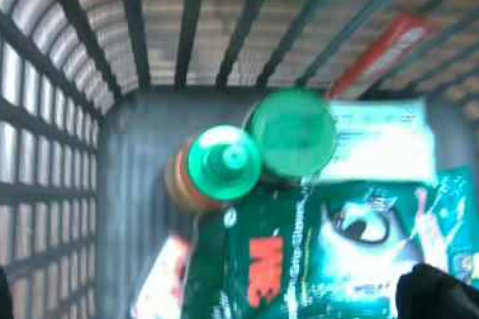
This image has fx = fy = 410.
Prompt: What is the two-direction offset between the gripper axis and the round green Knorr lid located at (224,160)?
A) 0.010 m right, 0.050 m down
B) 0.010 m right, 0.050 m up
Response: A)

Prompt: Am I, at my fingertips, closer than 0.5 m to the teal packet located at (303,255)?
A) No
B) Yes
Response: B)

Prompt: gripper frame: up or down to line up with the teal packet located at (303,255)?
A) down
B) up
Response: A)

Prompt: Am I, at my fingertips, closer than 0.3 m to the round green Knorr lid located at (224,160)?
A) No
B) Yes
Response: B)

